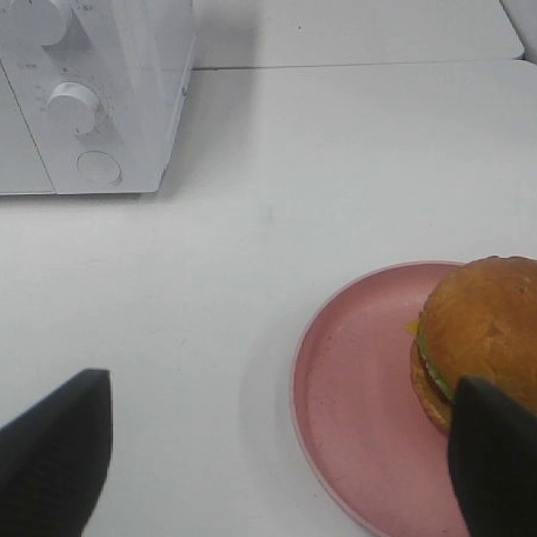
<question>I need to know whether the burger is less than 9 cm from the hand's fingertips. Return a boolean.</question>
<answer>False</answer>
